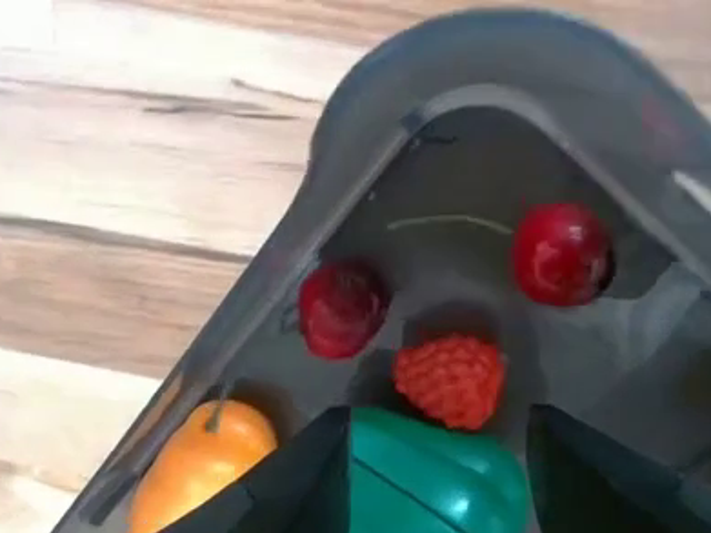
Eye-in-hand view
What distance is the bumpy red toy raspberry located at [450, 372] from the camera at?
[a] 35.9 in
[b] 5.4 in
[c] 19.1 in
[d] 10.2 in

[b]

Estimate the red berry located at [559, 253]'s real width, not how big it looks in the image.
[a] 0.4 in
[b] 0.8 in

[b]

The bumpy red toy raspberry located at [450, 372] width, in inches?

1.0 in

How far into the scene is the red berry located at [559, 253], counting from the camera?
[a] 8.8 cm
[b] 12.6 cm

[b]

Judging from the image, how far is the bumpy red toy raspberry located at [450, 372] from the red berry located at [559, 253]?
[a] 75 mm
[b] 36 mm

[b]

